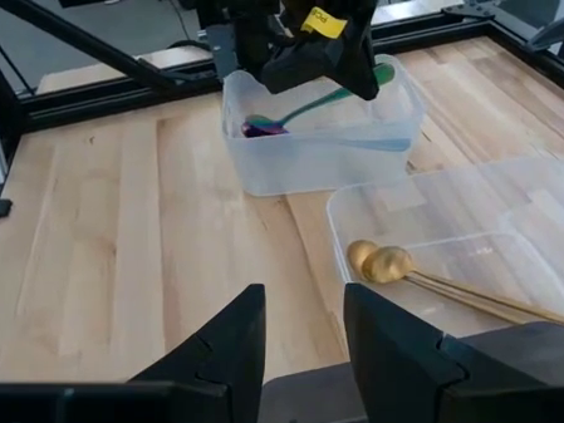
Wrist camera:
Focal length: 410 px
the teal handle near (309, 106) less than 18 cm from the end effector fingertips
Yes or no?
no
